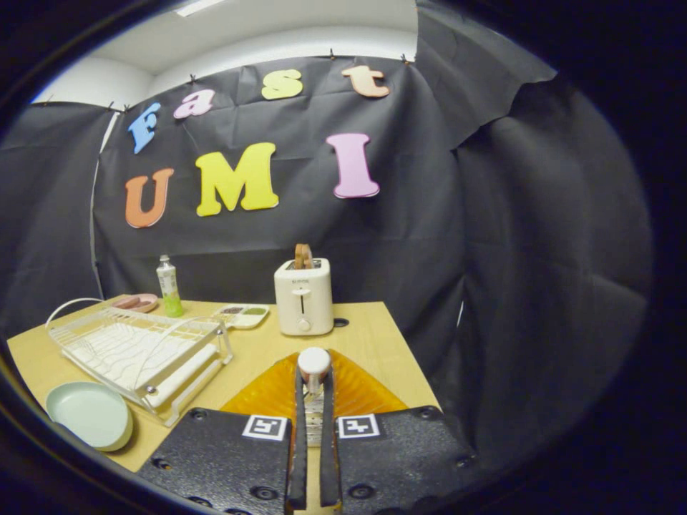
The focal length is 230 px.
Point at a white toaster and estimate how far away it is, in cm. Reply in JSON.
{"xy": [300, 285], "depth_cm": 45.0}
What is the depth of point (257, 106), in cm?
70.0
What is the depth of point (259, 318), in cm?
57.8
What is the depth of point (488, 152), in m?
0.445
